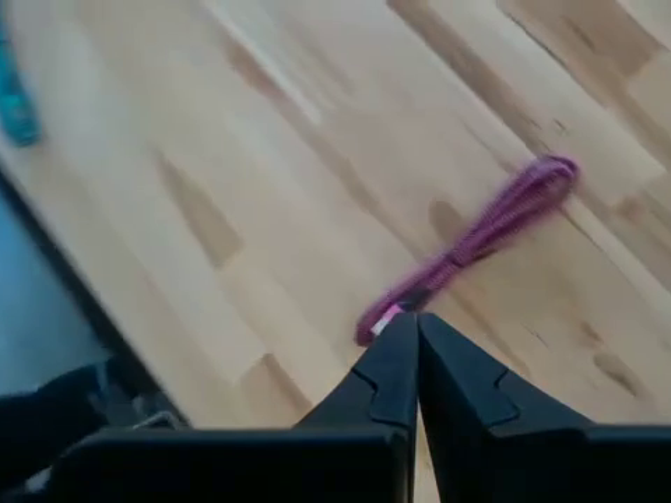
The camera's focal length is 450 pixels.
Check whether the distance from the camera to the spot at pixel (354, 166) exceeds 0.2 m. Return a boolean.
True

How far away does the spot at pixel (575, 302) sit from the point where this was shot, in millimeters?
About 256 mm

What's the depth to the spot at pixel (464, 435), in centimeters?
About 6.5 cm

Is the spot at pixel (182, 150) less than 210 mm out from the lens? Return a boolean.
False

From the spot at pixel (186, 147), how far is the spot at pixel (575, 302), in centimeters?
About 29.1 cm

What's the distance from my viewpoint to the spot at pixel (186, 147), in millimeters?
About 351 mm

